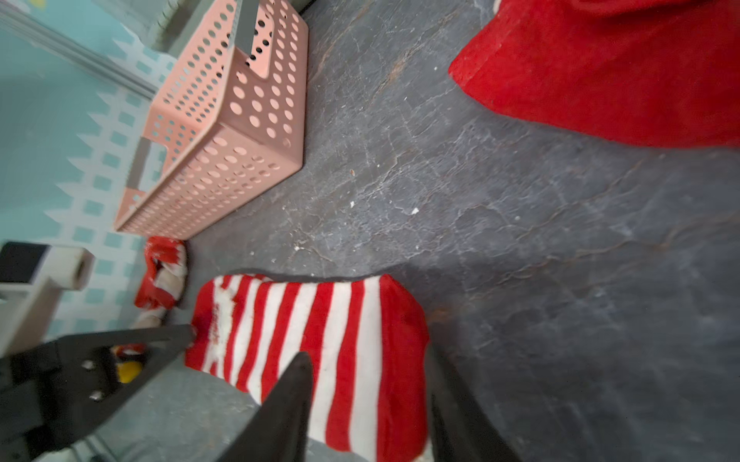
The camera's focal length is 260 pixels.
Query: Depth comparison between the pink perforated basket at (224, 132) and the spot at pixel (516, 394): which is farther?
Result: the pink perforated basket at (224, 132)
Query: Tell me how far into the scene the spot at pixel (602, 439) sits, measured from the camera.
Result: 0.089 metres
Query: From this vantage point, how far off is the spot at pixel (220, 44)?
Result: 0.341 metres
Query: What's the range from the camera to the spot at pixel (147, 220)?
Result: 0.316 metres
